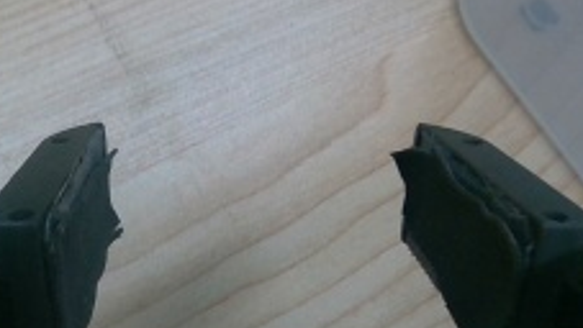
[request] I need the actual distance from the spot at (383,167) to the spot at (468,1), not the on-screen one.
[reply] 6.0 centimetres
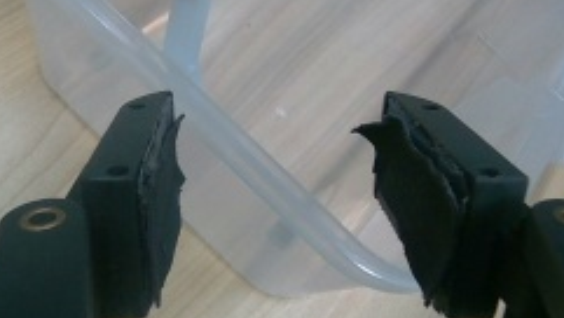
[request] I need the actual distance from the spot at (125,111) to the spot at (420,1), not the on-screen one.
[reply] 26.3 centimetres
